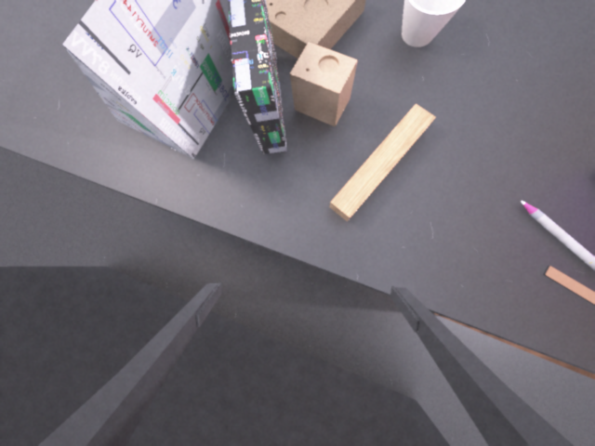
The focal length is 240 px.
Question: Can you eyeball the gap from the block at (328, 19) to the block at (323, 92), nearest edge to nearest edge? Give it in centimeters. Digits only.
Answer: 2.3

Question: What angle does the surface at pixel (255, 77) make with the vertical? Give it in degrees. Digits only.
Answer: 90

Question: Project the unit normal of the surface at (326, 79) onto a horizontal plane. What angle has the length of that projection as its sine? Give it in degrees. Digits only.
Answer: 0

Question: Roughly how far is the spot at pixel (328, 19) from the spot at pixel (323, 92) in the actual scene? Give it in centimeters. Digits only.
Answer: 12.6

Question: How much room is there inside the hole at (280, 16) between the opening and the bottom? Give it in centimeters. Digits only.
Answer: 0.3

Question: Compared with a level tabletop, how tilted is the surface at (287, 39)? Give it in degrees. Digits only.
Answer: 90

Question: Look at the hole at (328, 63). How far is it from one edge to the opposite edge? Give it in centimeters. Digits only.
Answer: 2.3

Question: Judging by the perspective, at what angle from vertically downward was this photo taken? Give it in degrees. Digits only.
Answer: 11

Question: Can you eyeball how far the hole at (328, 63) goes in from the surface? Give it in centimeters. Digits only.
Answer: 0.5

